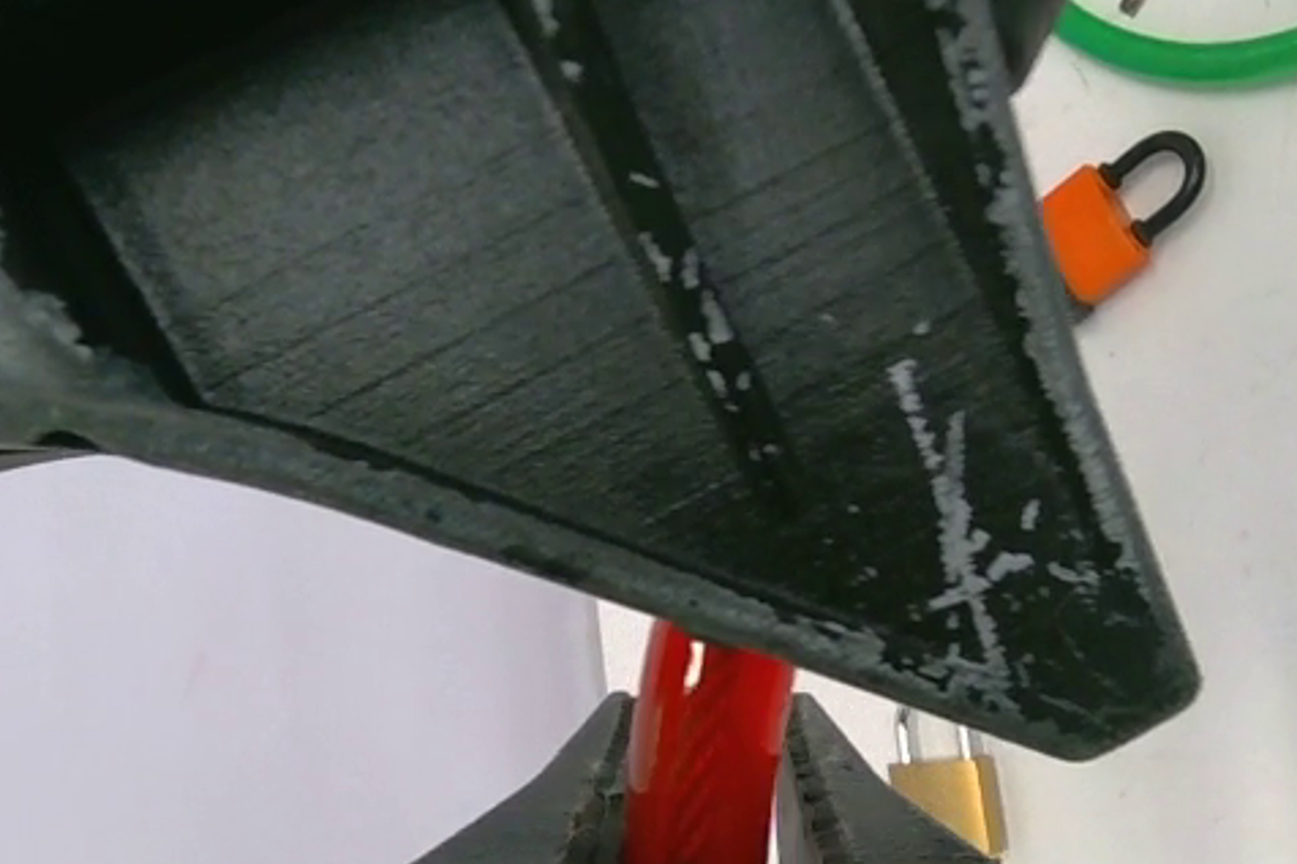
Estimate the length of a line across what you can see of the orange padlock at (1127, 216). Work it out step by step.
True size ≈ 3.6 cm
Edge pixels: (1090, 167), (1151, 247)
Size in the image = √((1151 − 1090)² + (247 − 167)²) = 101 px
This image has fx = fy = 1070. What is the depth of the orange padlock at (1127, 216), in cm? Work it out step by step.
Distance from the camera = focal length × true size ÷ size in the image = 1070 × 3.6 ÷ 101 = 38.1 cm
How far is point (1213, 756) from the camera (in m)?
0.366
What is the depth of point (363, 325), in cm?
7.2
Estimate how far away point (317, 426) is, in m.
0.072
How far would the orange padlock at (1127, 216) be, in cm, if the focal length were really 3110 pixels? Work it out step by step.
Distance from the camera = focal length × true size ÷ size in the image = 3110 × 3.6 ÷ 101 = 110.9 cm
